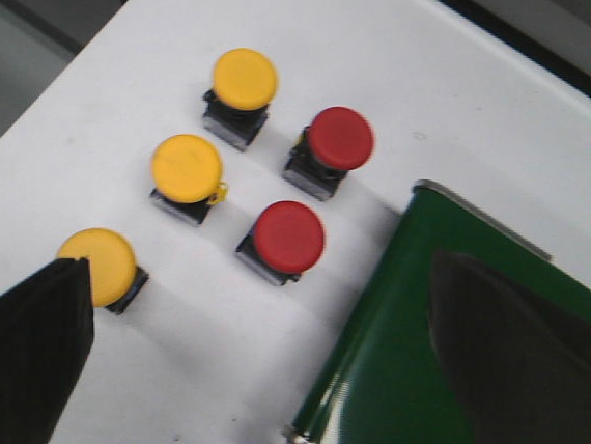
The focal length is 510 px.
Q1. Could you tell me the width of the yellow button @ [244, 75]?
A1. Best guess: 1.4 in.

